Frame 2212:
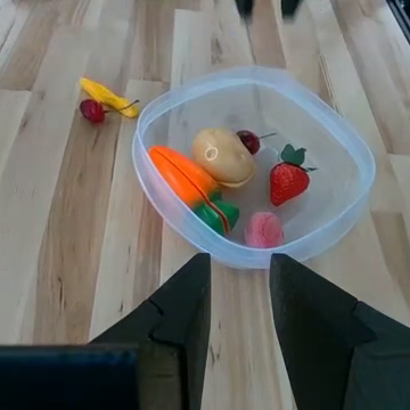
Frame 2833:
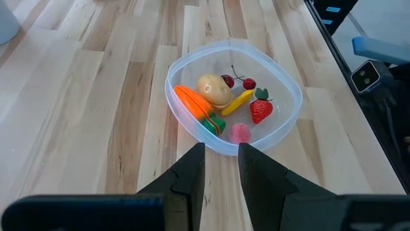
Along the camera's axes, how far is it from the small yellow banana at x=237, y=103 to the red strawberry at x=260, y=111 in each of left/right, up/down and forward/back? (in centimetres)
Right: 3cm / down: 1cm / back: 1cm
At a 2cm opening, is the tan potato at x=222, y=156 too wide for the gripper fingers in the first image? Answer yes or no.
Yes
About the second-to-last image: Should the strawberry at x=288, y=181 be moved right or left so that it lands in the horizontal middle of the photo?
Left
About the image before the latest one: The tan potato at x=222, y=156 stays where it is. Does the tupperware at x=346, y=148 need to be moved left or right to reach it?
Left
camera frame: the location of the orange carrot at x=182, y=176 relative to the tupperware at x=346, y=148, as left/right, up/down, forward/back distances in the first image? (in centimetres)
Left: 15cm / down: 3cm / back: 8cm
